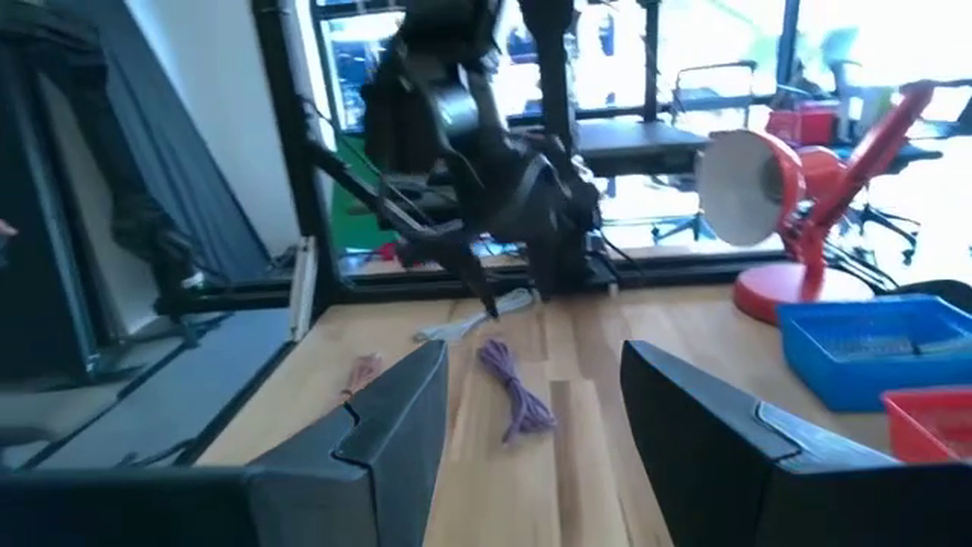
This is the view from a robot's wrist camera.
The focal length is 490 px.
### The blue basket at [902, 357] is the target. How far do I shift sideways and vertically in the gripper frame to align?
Right 32.5cm, down 15.1cm

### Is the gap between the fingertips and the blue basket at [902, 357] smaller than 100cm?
Yes

